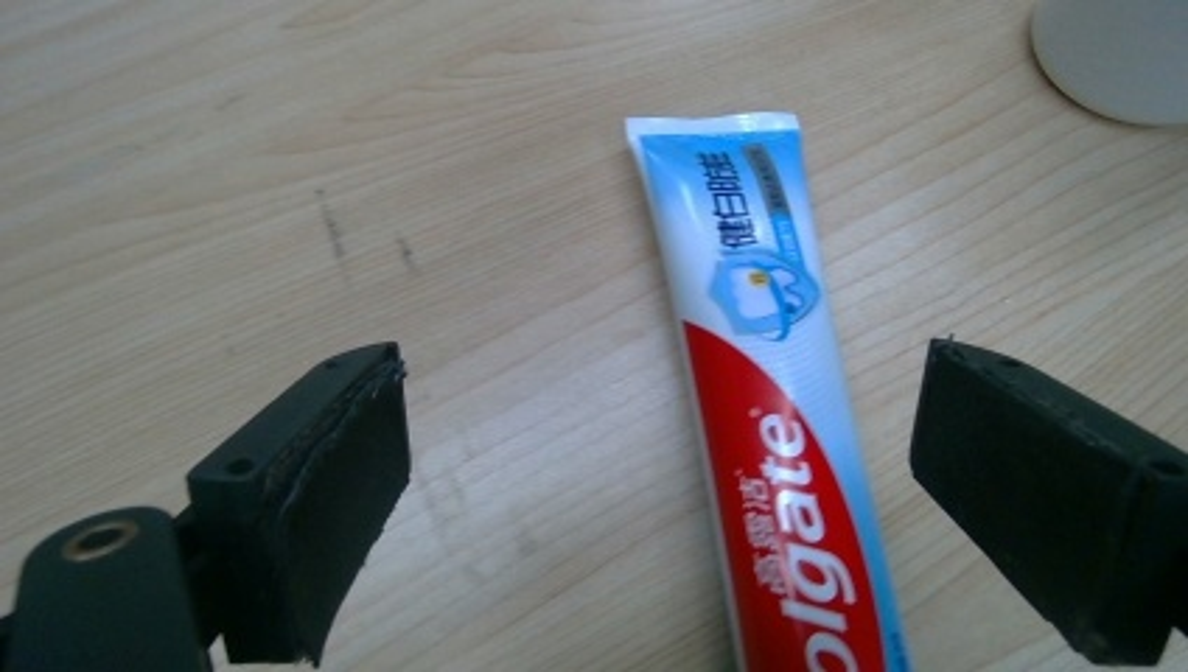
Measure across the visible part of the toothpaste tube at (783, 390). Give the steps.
Physical span ≈ 3.9 cm
Opposite edges: (698, 408), (841, 378)
Apparent span = √((841 - 698)² + (408 - 378)²) = 146 px
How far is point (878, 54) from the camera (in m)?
0.220
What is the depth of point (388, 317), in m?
0.194
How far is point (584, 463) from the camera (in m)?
0.175
